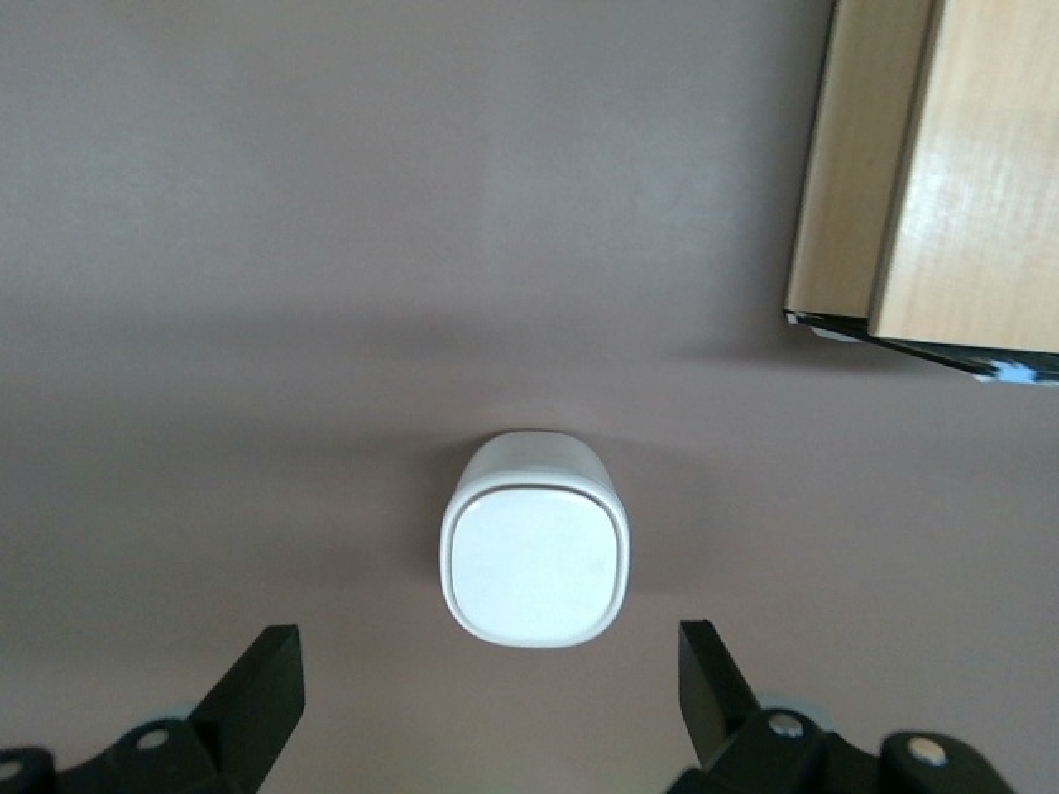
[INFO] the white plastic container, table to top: 134mm.
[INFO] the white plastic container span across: 130mm.
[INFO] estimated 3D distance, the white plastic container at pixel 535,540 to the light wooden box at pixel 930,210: 316mm.
